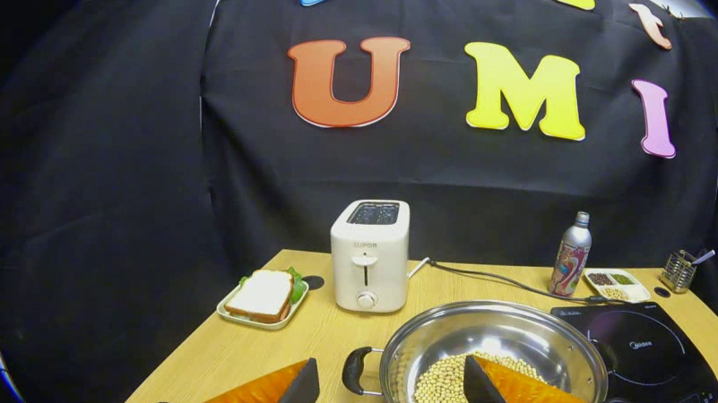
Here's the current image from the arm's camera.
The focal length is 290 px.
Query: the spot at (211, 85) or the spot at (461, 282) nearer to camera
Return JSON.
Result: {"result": "spot at (461, 282)"}
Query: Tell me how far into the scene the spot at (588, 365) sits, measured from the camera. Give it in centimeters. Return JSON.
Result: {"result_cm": 19.2}
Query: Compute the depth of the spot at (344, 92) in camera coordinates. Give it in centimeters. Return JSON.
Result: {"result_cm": 66.0}
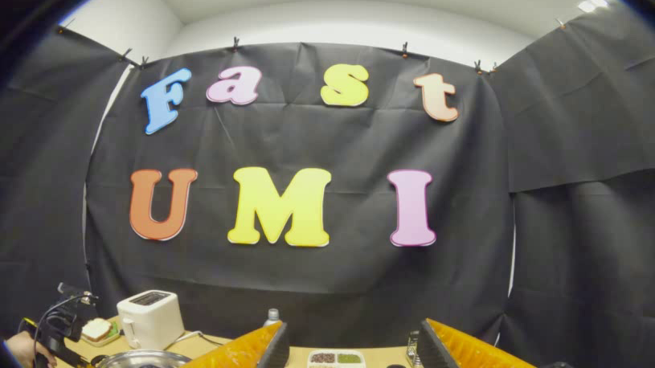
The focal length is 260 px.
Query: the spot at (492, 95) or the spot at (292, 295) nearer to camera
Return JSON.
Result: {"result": "spot at (292, 295)"}
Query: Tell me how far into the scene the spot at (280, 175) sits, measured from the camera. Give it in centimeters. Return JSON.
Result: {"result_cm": 95.2}
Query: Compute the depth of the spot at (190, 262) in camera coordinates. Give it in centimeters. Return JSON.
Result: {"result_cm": 82.8}
